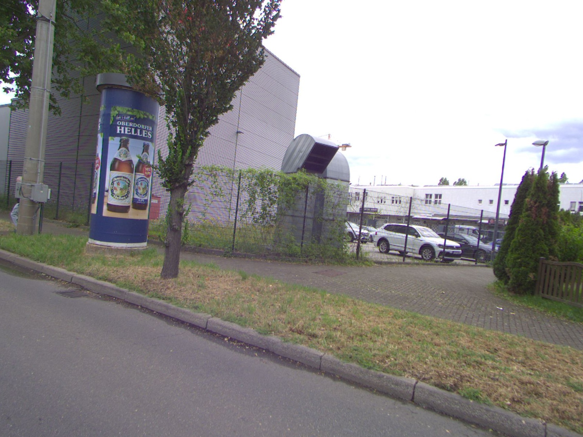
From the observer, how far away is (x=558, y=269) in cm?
908

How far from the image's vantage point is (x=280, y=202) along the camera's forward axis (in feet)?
38.0

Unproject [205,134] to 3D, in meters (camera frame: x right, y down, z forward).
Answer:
(-1.66, -1.57, 6.94)

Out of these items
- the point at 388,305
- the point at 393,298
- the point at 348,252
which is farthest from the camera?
the point at 348,252

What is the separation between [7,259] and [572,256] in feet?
46.9

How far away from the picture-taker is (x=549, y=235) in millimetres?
9698

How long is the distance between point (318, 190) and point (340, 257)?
2458 mm

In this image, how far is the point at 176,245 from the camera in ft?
20.9

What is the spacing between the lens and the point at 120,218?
851 cm

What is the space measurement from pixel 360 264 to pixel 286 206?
3421 millimetres

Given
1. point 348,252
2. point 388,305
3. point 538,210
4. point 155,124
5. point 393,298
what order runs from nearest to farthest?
point 388,305 → point 393,298 → point 155,124 → point 538,210 → point 348,252

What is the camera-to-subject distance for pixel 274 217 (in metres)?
11.5

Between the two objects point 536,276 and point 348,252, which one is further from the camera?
point 348,252

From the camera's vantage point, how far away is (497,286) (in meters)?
10.7

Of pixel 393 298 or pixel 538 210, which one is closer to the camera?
pixel 393 298

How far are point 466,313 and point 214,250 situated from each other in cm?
742

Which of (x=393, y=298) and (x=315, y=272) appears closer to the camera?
(x=393, y=298)

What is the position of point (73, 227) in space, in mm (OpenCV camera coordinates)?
(-8995, 355, 14647)

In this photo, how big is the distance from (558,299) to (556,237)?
1686mm

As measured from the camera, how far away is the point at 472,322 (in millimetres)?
6584

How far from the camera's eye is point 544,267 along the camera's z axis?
368 inches

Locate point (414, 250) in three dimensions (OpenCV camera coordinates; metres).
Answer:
(6.05, 1.51, 17.87)

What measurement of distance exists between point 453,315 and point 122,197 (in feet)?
25.1
